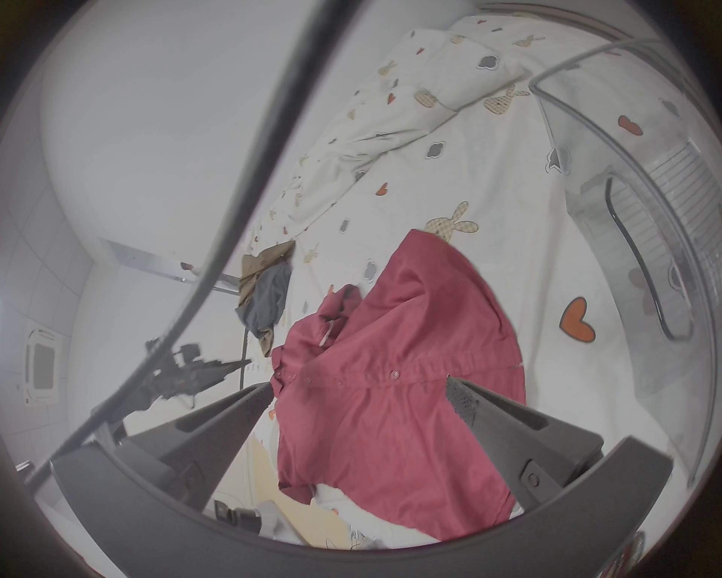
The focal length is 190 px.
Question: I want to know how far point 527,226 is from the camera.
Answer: 6.7 inches

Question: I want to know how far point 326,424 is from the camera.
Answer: 13.8 inches

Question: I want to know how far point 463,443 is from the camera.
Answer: 6.3 inches

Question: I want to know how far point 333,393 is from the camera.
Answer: 14.3 inches

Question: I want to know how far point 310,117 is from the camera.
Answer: 28.7 inches

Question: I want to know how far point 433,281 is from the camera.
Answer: 8.6 inches

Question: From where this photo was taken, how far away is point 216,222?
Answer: 52.9 inches

